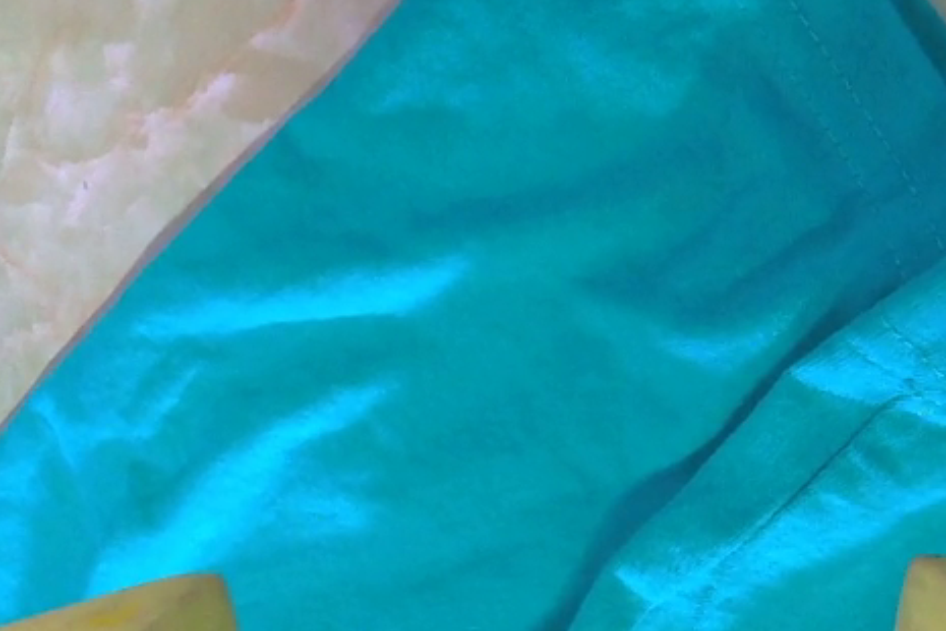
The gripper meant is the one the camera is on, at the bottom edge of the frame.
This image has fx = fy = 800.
Does the cloth at (660,302) lie left or right of the jaws? -> Easy: right.
What's the remaining forward stroke to the cloth at (660,302) (millimetres)? -> 60mm forward.
